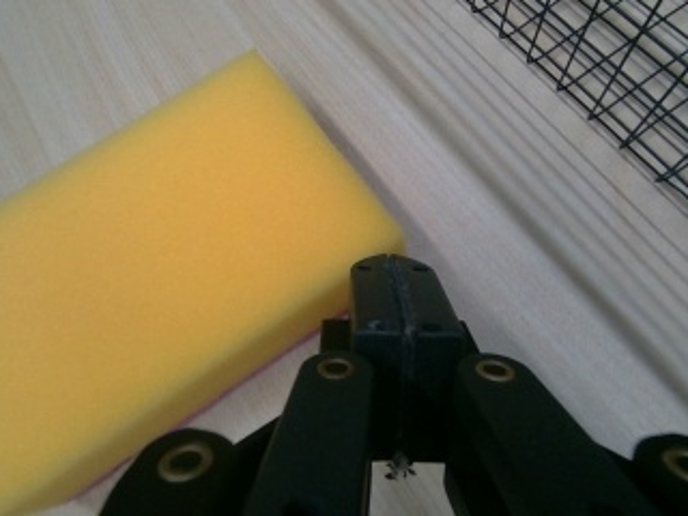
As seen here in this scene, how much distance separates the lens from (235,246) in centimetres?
10.7

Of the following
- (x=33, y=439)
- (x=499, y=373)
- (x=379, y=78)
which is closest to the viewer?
(x=499, y=373)

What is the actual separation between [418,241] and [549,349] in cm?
4.4

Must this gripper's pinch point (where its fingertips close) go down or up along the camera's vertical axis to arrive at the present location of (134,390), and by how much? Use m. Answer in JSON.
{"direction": "down", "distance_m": 0.022}

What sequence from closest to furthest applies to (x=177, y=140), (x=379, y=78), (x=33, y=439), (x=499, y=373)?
1. (x=499, y=373)
2. (x=33, y=439)
3. (x=177, y=140)
4. (x=379, y=78)

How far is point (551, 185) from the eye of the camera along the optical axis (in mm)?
133

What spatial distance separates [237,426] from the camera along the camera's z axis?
0.122 m

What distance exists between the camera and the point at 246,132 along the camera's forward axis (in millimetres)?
117

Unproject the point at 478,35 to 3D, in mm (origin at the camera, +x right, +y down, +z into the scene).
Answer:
(44, -73, 153)

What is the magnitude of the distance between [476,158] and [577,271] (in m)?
0.043

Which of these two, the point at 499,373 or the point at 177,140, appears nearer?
the point at 499,373

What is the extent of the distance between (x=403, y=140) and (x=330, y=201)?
0.156 ft

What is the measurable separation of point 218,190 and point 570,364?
0.320 ft

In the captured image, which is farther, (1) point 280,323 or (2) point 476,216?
(2) point 476,216

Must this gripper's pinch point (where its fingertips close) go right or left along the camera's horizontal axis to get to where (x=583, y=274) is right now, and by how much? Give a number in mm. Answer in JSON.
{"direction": "right", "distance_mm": 56}

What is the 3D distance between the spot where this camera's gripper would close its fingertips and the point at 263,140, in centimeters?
4.5

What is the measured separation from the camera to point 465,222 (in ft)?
0.436

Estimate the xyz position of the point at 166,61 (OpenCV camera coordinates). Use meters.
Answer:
(-0.064, -0.071, 0.167)

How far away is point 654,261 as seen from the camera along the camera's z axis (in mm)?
123

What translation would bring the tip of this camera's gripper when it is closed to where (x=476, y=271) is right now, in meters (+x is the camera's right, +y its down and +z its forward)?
(0.028, -0.003, 0.016)

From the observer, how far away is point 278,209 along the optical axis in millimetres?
109

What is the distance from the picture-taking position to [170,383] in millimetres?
100

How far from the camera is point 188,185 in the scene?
11.4cm

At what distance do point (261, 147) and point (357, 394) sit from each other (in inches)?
2.84

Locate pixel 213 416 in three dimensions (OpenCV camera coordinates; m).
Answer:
(-0.035, 0.042, 0.124)

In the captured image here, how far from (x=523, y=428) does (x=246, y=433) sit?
0.274ft
